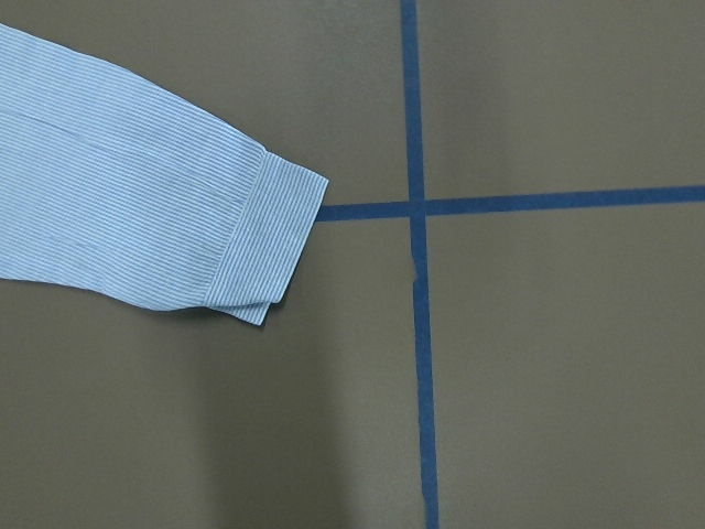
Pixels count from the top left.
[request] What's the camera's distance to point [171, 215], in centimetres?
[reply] 32.6 cm
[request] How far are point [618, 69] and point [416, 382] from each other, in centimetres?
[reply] 23.1 cm
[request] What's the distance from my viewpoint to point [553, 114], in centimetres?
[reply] 31.6 cm
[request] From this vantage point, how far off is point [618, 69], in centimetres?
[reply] 31.4 cm
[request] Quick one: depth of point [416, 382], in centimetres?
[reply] 32.1 cm
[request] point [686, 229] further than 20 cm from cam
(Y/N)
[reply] Y
